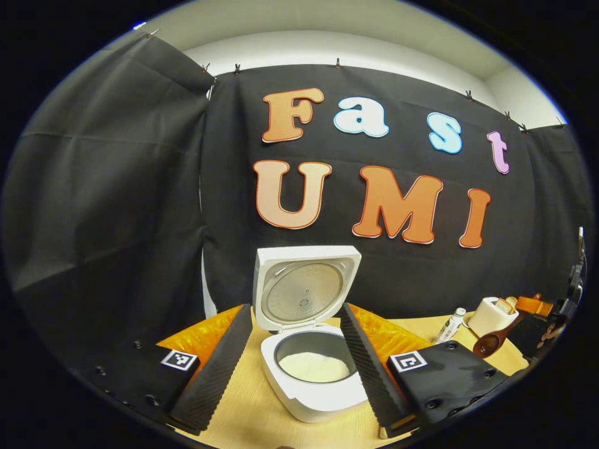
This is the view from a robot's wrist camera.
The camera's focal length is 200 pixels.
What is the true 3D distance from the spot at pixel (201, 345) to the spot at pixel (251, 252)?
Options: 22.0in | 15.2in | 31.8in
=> 31.8in
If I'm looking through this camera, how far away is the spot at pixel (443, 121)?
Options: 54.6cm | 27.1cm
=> 54.6cm
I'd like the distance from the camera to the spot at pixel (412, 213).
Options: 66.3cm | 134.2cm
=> 66.3cm
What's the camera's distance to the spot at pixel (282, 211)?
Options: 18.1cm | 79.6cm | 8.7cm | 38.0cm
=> 79.6cm
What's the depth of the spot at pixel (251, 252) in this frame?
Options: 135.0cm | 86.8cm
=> 86.8cm
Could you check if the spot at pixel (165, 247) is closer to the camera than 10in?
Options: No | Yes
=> No
